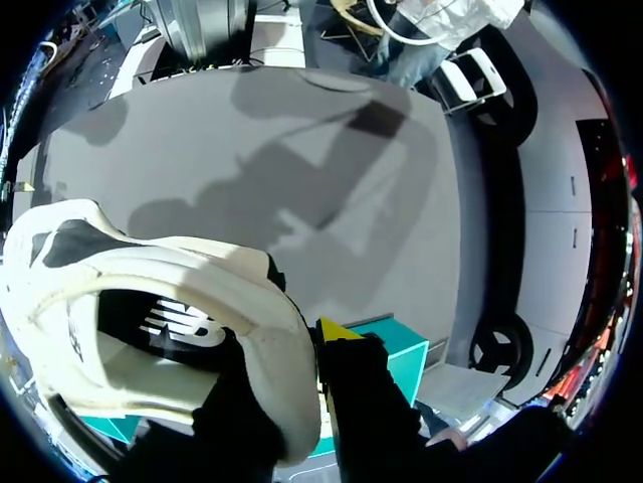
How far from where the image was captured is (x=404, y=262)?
1.576 ft

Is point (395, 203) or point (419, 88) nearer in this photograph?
point (395, 203)

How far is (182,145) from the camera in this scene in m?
0.341

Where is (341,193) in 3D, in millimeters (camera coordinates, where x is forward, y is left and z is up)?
(429, -58, 94)

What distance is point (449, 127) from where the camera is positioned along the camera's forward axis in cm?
147.1

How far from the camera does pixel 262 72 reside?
1.208 ft

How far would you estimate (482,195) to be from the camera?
1.611 m

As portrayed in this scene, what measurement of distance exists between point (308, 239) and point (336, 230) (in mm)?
59

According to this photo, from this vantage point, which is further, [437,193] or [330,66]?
[330,66]

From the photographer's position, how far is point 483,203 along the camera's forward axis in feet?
5.310

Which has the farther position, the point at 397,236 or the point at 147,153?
the point at 397,236

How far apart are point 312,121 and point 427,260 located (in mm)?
440

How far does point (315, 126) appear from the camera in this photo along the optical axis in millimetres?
407

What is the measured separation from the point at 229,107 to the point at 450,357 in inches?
101.27

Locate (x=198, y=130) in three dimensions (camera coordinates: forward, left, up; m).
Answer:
(0.347, 0.232, 0.222)

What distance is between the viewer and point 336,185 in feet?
1.395

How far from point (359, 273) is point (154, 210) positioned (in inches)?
17.69

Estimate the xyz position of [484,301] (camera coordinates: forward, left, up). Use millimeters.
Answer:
(1719, -1917, -689)

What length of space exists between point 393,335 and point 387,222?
24.7 cm

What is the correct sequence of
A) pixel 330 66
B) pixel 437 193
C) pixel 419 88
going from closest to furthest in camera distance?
pixel 437 193
pixel 330 66
pixel 419 88

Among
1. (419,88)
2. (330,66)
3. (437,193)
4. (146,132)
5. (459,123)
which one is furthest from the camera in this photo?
(459,123)

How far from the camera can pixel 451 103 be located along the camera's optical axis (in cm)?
140.2

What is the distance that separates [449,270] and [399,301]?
204mm
